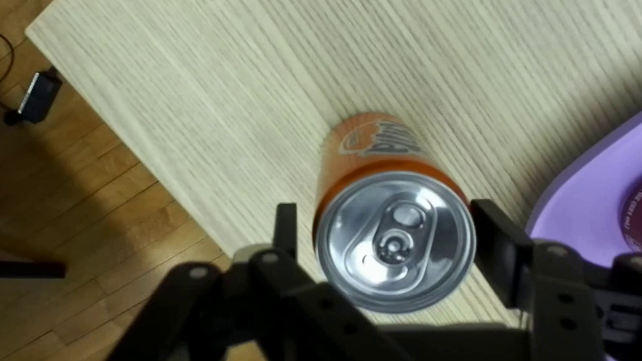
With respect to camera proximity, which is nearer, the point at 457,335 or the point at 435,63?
the point at 457,335

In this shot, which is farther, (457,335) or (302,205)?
(302,205)

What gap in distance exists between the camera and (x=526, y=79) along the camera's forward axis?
0.237 meters

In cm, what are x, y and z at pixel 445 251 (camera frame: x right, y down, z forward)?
(4.2, 2.4, 15.4)

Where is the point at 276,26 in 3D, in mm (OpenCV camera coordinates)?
(-23, -80, 233)

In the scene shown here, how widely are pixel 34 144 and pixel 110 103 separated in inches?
38.64

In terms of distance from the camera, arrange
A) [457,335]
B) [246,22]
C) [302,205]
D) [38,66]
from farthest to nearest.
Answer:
[38,66] > [302,205] > [246,22] > [457,335]

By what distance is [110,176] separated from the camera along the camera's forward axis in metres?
1.074

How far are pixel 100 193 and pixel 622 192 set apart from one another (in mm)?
1078

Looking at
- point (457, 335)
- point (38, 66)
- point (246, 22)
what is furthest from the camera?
point (38, 66)

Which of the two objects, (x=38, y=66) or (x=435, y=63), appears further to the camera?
(x=38, y=66)

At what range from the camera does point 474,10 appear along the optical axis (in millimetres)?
228

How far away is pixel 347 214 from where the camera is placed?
153mm

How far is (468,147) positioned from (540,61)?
0.179 ft

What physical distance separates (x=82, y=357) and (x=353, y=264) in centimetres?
133.2

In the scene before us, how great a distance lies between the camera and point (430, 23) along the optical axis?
9.06 inches

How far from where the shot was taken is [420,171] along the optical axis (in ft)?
0.489

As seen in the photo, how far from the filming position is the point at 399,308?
15.8cm

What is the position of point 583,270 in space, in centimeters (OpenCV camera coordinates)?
(7.0, 2.4, 12.4)

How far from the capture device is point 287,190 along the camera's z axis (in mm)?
261

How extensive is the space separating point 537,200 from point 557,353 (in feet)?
0.604

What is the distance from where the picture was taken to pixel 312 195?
0.857 ft

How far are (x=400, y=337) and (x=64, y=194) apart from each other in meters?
1.176
